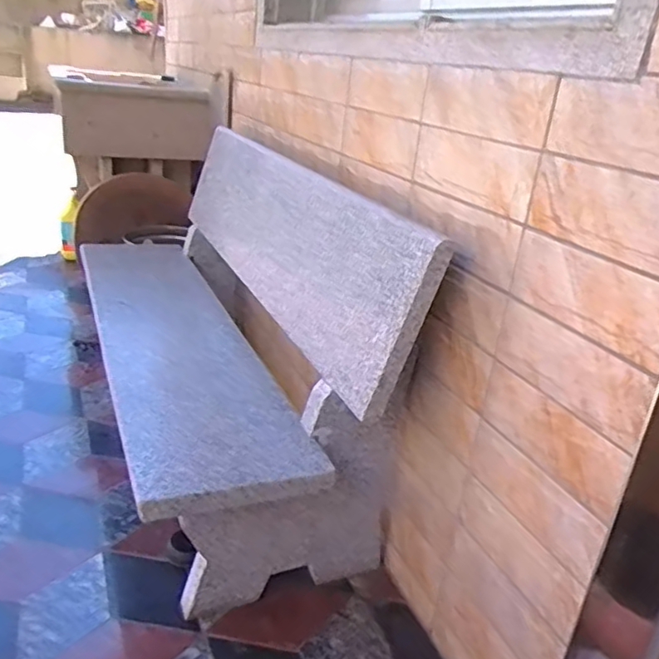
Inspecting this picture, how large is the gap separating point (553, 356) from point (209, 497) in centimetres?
53.6

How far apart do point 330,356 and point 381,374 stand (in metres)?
0.161

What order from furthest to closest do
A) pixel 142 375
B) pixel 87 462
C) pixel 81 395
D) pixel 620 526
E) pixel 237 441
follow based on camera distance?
pixel 81 395 → pixel 87 462 → pixel 142 375 → pixel 237 441 → pixel 620 526

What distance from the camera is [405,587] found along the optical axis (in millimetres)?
1251

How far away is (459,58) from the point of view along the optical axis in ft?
3.231

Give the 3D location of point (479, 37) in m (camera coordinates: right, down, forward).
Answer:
(0.226, -0.440, 0.939)

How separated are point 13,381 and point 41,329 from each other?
0.500m

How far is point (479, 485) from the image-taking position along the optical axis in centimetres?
100.7

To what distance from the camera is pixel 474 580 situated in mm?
1022

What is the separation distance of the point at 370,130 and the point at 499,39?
0.421m

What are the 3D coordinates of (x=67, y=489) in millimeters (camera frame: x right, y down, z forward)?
(-622, 379, 1477)

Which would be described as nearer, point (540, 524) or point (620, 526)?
point (620, 526)

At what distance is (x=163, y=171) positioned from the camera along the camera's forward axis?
270.4 cm

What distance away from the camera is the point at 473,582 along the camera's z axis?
102.7 cm

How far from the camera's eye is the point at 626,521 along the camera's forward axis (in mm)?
336

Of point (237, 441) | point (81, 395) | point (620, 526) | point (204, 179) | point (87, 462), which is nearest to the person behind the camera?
point (620, 526)

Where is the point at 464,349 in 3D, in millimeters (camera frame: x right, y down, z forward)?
(222, 33, 1017)

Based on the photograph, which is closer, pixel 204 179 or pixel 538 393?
pixel 538 393

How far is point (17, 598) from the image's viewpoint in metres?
1.184

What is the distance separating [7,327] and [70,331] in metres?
0.243

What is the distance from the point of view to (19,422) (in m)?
1.714

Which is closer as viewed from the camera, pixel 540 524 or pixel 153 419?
pixel 540 524

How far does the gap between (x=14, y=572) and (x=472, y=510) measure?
912 mm
